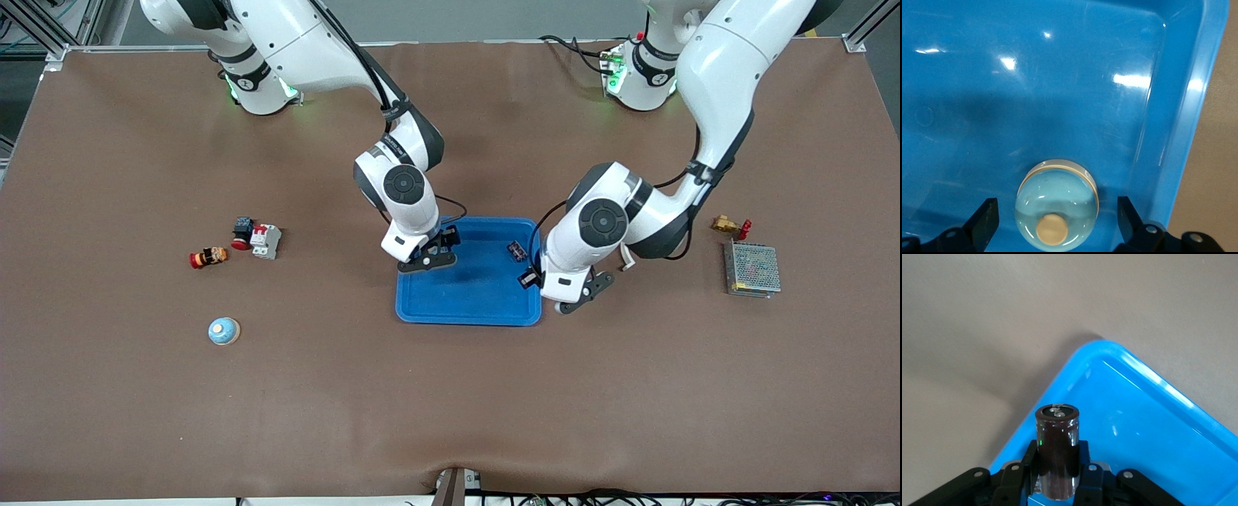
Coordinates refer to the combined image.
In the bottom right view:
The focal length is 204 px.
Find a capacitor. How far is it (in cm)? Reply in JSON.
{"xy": [1057, 448], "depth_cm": 13.4}
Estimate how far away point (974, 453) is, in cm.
26.7
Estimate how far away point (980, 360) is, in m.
0.232
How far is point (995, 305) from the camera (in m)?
0.216
